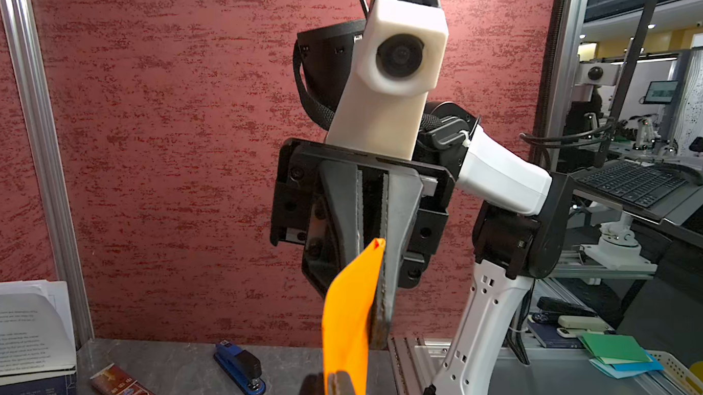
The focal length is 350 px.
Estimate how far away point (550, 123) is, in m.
0.67
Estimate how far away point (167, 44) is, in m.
0.67
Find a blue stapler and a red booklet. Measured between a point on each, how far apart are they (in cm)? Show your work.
Blue stapler: at (240, 364), depth: about 69.8 cm
Red booklet: at (113, 382), depth: about 68.0 cm
Offset in the image plane: about 24.7 cm
Depth offset = 69.8 - 68.0 = 1.8 cm
Total distance = sqrt(offset in the image plane^2 + depth offset^2) = sqrt(24.7^2 + 1.8^2) = 24.8 cm
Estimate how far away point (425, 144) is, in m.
0.28
